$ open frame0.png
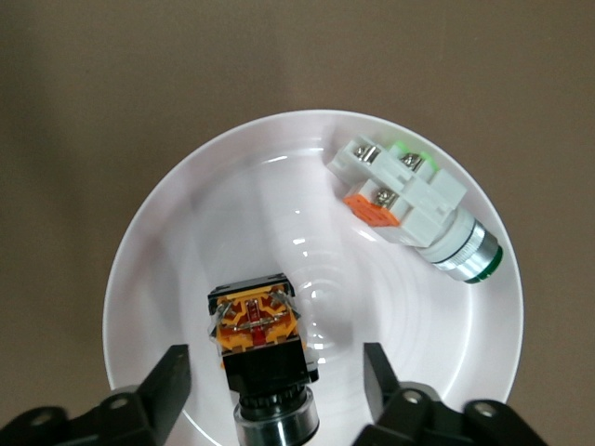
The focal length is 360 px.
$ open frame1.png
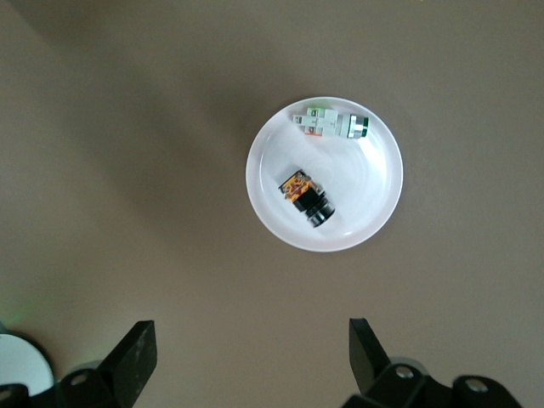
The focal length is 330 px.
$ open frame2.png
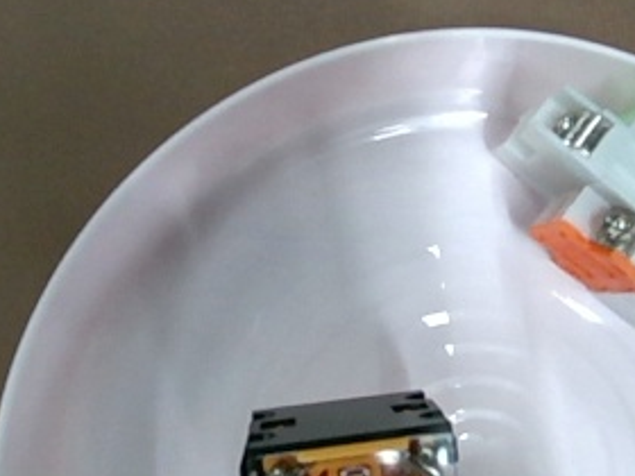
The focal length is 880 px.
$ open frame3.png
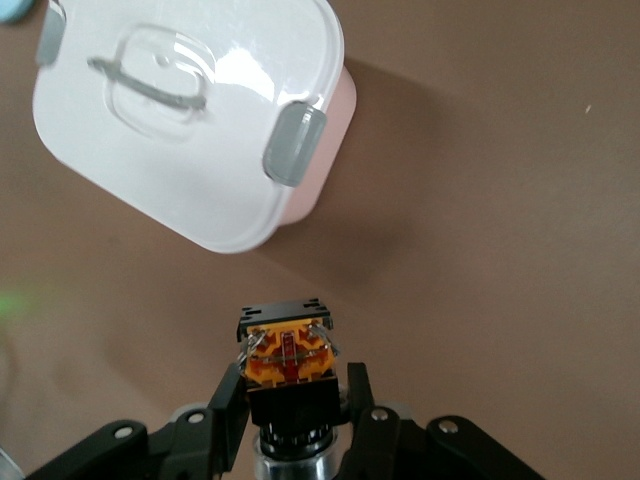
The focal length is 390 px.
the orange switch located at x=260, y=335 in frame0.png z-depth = 14.3 cm
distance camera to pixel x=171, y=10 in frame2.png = 18.4 cm
